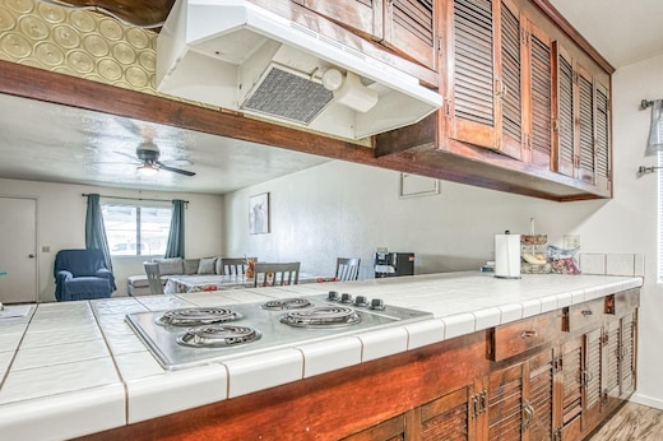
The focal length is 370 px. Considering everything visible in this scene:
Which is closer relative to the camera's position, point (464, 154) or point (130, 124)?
point (464, 154)

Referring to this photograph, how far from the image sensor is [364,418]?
90 cm

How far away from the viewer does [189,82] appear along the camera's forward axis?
110cm

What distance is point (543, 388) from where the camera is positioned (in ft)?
5.13

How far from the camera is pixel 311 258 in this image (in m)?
5.16

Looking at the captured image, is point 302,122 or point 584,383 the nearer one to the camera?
point 302,122

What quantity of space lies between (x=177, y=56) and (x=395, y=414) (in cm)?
108

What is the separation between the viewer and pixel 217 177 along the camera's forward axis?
6242 mm

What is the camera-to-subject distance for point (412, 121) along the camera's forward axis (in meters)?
1.36

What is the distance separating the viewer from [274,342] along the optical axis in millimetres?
786

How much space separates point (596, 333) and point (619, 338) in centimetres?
45

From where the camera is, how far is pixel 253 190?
6.94 metres

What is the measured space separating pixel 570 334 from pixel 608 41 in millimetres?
1825

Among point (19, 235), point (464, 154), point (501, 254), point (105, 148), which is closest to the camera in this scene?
point (464, 154)

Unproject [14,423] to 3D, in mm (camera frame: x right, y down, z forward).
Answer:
(-425, 272, 461)

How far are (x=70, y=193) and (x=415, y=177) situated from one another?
6.44 meters

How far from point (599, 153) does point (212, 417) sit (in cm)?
287

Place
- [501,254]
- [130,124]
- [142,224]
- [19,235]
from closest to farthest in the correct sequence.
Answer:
[501,254], [130,124], [19,235], [142,224]

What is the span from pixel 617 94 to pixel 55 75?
333 centimetres

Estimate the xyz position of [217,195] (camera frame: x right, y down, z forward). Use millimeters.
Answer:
(-2630, -561, 8346)

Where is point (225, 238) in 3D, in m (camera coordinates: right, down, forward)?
(-2.43, 0.43, 8.22)

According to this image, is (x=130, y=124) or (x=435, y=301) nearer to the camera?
(x=435, y=301)

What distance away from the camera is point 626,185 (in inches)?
105
